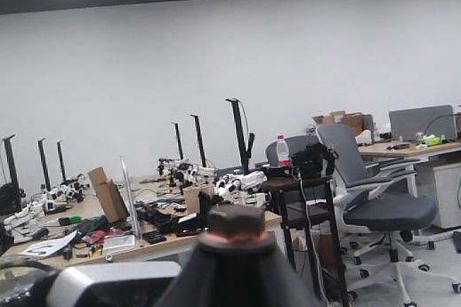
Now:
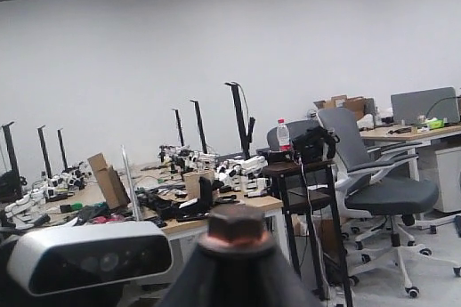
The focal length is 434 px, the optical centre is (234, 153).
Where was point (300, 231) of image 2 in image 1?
[298, 246]
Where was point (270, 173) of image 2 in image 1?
[270, 188]
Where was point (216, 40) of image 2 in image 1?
[216, 55]
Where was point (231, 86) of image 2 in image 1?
[232, 102]
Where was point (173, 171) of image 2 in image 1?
[171, 184]
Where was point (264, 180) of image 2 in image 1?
[263, 195]
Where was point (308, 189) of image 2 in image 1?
[307, 204]
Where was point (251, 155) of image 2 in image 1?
[250, 170]
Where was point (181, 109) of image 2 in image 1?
[180, 123]
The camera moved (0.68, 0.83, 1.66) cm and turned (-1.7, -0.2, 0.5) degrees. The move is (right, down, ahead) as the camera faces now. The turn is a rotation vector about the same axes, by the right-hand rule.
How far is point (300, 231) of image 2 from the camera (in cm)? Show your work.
Same point in image 1: (298, 246)
Lens distortion: small
Without the rotation = (298, 246) rotated by (1.7, 0.2, -0.5) degrees = (300, 232)
Shift in y = 232 - 231 = 1 px, too small to triangulate
Estimated depth ≈ 248.7 cm
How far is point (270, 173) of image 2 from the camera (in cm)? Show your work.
Same point in image 1: (270, 188)
Lens distortion: small
Without the rotation = (270, 188) rotated by (1.7, 0.2, -0.5) degrees = (272, 175)
Shift in x = 272 - 270 = 2 px, too small to triangulate
Estimated depth ≈ 204.5 cm
